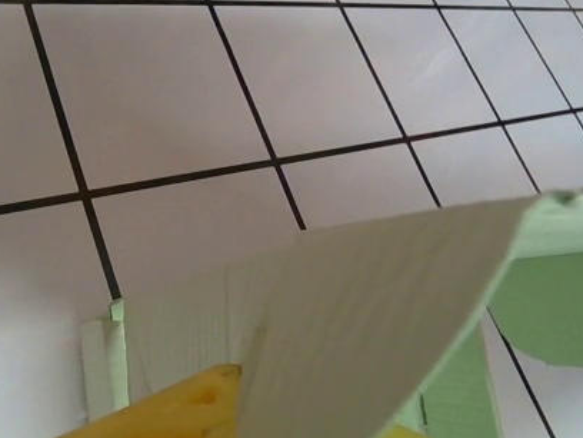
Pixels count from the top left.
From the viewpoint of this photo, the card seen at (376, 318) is 63 millimetres away.
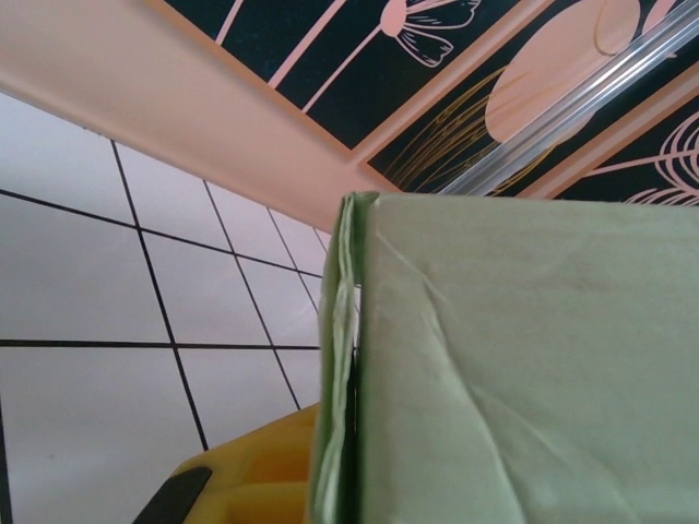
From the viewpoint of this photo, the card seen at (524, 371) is 69 millimetres away.
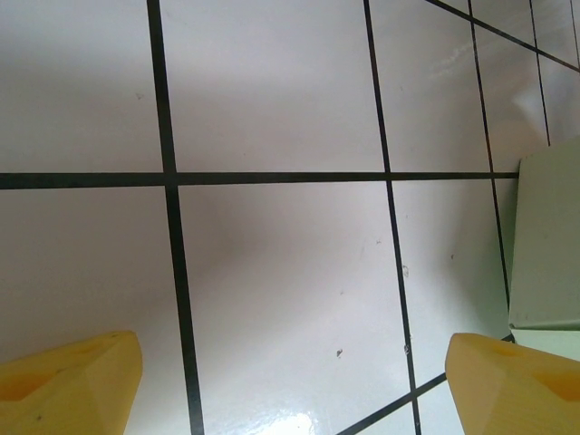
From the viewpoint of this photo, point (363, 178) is 156 millimetres away.
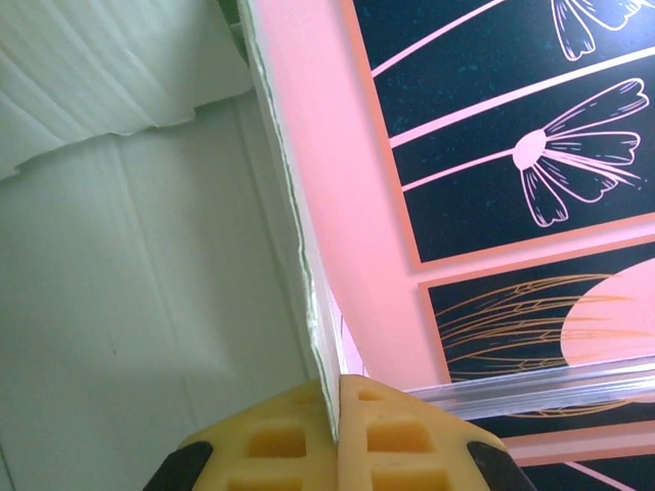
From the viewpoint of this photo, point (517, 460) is 562 millimetres away.
